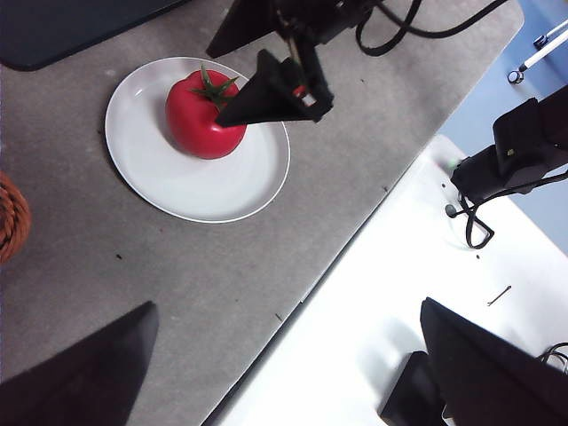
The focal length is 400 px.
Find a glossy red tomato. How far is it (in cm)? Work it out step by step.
Location: (204, 115)
Endpoints: (197, 70), (212, 158)
Span in pixels = sqrt((212 - 197)**2 + (158 - 70)**2) = 89 px
True span ~ 8.2 cm
Distance from the camera = focal length * true span / span in pixels = 400 * 8.2 / 89 = 36.9 cm
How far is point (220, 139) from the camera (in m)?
0.38
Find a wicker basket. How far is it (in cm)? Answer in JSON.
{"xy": [8, 217], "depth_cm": 27.6}
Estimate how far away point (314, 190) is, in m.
0.47
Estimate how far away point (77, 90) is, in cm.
39.0
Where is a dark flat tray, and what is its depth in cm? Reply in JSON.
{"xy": [53, 27], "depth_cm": 39.5}
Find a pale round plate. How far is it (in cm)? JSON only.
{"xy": [195, 181], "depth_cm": 40.6}
